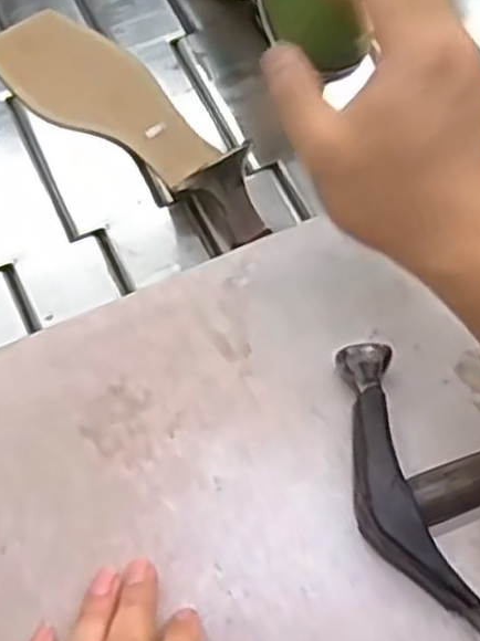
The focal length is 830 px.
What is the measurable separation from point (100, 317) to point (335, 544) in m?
0.170

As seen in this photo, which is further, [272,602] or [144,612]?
[272,602]

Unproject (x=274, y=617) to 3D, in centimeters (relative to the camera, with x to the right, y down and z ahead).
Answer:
(1.6, 14.3, 40.1)

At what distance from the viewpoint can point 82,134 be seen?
0.559 metres

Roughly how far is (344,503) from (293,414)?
2.02 inches

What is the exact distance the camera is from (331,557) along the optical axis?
41.5 centimetres

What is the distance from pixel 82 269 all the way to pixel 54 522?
17.9cm

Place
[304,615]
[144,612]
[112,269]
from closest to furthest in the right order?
[144,612], [304,615], [112,269]

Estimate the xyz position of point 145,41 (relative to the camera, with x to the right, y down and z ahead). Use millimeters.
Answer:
(-70, -204, 604)

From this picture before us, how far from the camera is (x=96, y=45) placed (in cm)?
57.8

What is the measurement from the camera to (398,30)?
355mm

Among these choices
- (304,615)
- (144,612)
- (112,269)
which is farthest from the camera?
(112,269)

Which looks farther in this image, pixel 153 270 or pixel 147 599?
pixel 153 270

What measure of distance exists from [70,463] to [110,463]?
0.067 ft

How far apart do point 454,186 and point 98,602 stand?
24.3cm

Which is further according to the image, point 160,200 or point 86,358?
point 160,200

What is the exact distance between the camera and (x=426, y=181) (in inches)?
14.30

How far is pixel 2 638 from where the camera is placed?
377mm

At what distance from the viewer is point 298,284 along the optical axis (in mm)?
472

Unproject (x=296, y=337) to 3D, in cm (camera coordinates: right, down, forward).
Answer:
(3.0, 0.9, 45.7)

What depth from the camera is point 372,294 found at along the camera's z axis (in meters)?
0.474

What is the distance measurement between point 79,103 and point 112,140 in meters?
0.038

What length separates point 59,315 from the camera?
502mm
